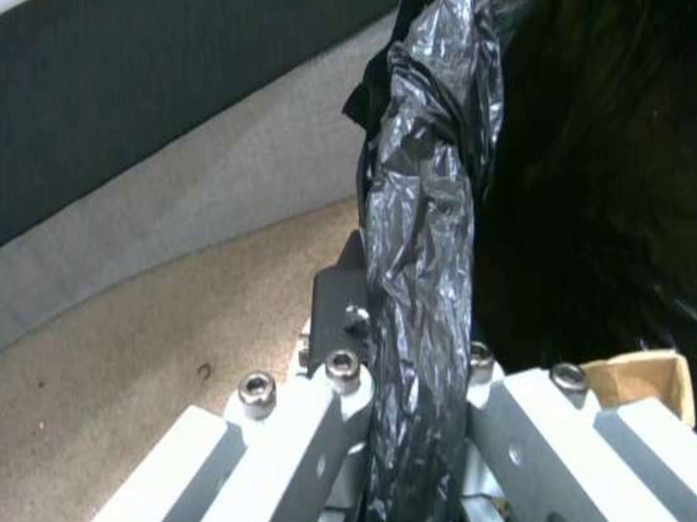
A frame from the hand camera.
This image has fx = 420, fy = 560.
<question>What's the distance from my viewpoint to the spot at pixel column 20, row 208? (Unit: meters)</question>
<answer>0.317</answer>
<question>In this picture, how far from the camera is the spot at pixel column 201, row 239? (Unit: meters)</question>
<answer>0.512</answer>
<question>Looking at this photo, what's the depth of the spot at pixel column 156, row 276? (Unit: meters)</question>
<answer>0.525</answer>
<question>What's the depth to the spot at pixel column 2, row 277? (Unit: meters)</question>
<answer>0.438</answer>
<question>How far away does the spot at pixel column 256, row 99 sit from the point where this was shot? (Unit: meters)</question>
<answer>0.400</answer>
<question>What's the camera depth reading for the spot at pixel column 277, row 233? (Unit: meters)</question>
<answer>0.527</answer>
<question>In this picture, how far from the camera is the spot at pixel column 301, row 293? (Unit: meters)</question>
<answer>0.483</answer>
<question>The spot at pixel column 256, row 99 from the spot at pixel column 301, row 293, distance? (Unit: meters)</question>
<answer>0.172</answer>
